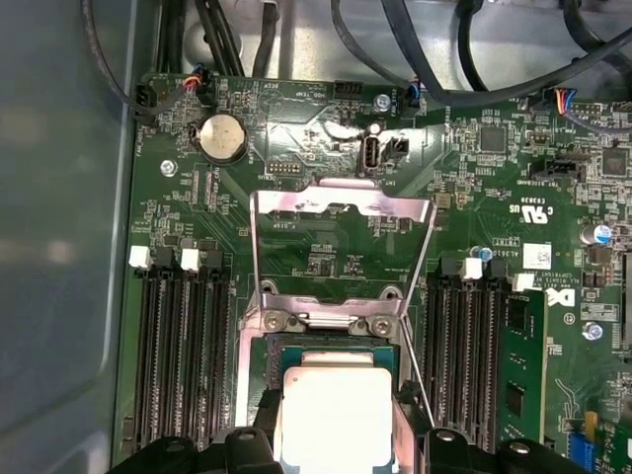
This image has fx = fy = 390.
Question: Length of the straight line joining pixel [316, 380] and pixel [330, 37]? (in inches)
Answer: 6.5 inches

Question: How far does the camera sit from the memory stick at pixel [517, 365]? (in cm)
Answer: 15.9 centimeters

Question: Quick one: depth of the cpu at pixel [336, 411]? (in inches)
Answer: 5.9 inches

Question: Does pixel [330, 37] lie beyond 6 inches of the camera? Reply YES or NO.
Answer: YES

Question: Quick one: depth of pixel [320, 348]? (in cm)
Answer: 15.9 centimeters

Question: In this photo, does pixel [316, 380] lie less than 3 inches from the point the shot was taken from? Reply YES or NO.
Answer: NO

